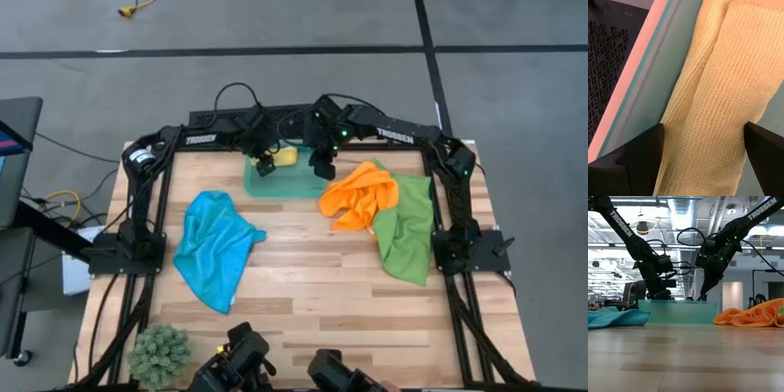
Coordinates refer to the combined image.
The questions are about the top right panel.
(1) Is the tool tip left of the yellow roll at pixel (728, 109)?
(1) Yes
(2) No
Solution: 1
